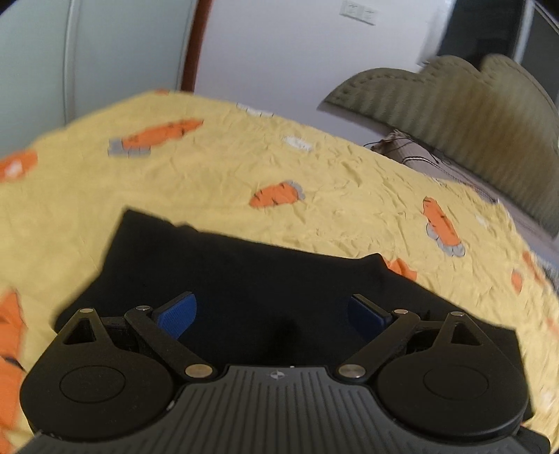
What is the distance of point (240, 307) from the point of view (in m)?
0.219

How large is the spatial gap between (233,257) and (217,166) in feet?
0.630

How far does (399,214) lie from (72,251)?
19.31 inches

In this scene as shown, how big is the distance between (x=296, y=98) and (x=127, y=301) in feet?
4.293

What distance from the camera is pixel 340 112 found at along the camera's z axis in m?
1.224

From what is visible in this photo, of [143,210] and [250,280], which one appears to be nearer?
[250,280]

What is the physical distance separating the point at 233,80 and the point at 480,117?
53.66 inches

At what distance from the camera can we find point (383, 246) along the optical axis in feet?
1.165

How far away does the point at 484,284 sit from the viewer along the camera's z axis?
35.7cm

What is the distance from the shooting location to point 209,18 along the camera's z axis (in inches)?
39.27

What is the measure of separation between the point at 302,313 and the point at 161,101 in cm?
62.0

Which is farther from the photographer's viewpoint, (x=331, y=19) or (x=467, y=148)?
(x=467, y=148)

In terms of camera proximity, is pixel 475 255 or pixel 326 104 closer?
pixel 475 255

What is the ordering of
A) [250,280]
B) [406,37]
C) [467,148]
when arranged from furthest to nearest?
1. [467,148]
2. [406,37]
3. [250,280]

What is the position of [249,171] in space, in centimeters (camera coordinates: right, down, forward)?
(-4.3, -9.8, 40.5)

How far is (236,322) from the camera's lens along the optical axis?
0.207m

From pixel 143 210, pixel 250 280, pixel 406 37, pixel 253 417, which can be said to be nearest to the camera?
pixel 253 417

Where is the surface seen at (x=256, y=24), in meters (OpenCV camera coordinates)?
(-0.103, -1.064, 1.003)

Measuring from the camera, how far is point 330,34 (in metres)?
0.979

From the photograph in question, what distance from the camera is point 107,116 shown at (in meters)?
0.436

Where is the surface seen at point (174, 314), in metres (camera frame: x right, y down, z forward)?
(-0.048, 0.038, 0.112)

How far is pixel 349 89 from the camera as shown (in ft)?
3.653

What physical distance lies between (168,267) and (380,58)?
1340 millimetres
